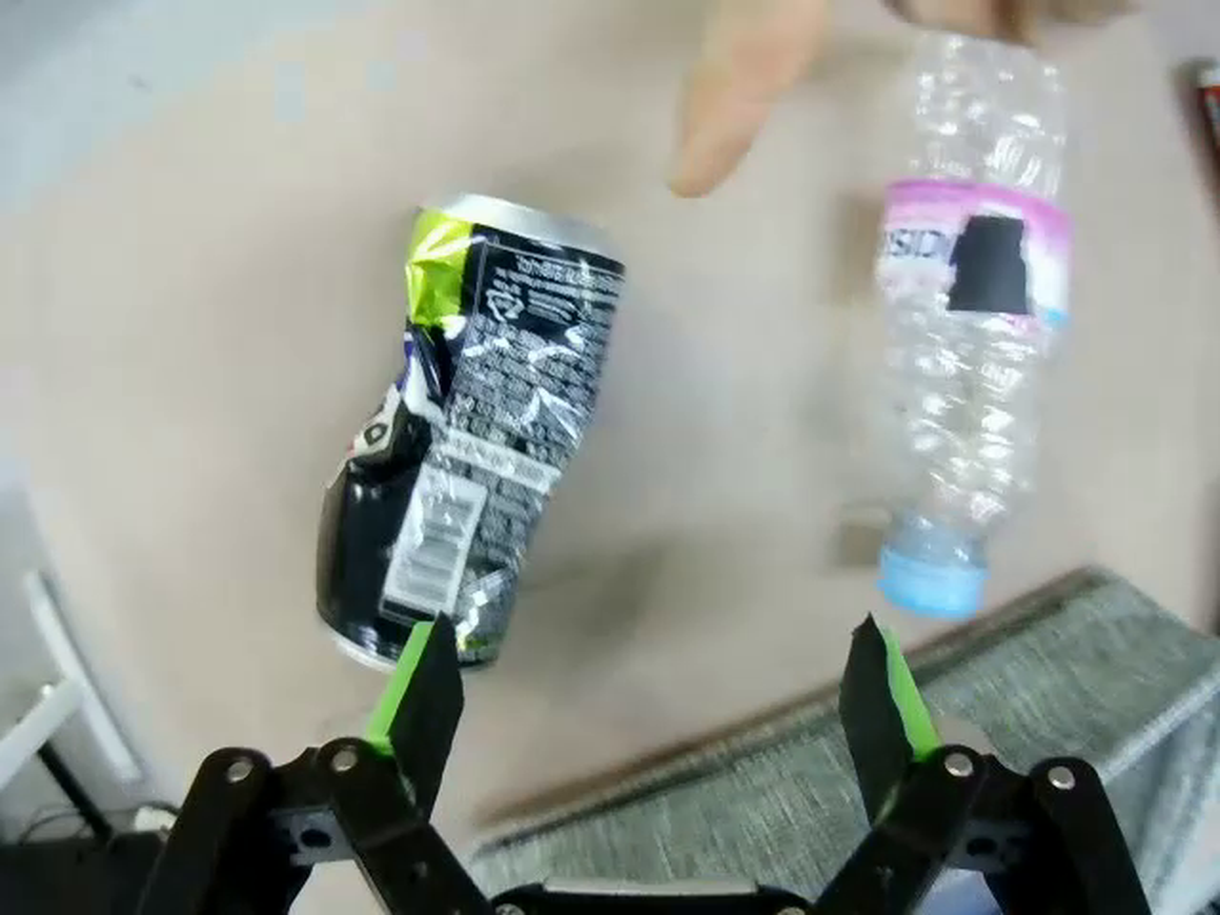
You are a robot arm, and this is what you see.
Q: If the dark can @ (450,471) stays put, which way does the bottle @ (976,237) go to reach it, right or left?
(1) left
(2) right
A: 1
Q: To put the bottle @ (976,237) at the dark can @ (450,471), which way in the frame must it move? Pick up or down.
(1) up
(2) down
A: 2
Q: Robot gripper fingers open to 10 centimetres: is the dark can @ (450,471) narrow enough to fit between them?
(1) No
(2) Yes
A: 2
